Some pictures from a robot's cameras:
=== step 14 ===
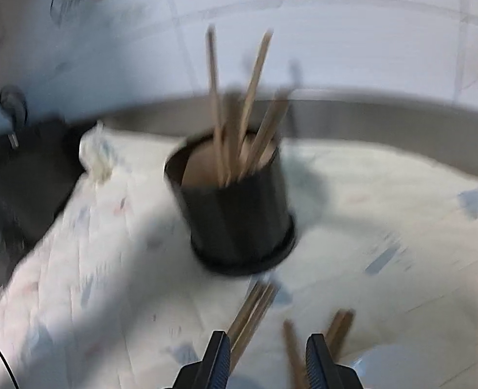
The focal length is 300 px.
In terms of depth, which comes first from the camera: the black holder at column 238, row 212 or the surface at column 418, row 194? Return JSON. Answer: {"result": "black holder at column 238, row 212"}
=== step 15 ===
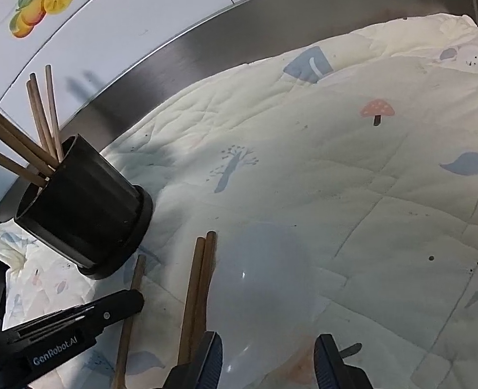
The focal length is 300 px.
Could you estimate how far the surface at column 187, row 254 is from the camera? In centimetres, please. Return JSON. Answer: {"result_cm": 23.1}
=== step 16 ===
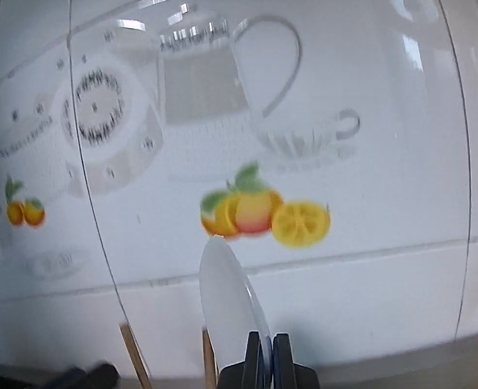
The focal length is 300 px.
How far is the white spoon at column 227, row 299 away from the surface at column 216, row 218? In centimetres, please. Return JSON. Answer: {"result_cm": 8.9}
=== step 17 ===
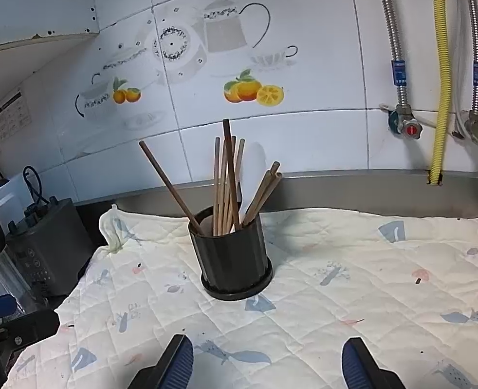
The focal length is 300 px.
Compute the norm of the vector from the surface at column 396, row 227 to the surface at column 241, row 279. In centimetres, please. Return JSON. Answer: {"result_cm": 27.3}
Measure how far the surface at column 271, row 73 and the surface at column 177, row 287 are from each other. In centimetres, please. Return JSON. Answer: {"result_cm": 38.7}
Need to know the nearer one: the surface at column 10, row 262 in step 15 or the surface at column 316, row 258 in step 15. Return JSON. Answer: {"result": "surface at column 316, row 258 in step 15"}
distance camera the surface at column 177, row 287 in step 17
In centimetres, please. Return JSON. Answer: {"result_cm": 47.1}
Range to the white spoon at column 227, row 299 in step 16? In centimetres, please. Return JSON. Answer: {"result_cm": 15.6}
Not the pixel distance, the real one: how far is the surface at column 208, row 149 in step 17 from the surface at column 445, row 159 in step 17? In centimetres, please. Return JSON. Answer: {"result_cm": 43.1}
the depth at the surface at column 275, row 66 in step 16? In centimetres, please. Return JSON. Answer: {"result_cm": 21.3}
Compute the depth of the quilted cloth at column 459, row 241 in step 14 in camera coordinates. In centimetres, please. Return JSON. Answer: {"result_cm": 24.9}
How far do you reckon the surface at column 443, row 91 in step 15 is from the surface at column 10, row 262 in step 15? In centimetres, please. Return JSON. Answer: {"result_cm": 66.7}
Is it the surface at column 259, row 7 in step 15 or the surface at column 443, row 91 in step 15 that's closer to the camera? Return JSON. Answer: {"result": "surface at column 443, row 91 in step 15"}
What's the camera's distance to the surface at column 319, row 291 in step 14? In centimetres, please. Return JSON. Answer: {"result_cm": 25.1}
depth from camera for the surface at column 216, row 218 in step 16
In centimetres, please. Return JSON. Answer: {"result_cm": 23.6}
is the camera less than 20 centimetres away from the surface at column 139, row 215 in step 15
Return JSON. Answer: {"result": false}
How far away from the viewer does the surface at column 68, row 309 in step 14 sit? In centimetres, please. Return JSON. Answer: {"result_cm": 29.7}
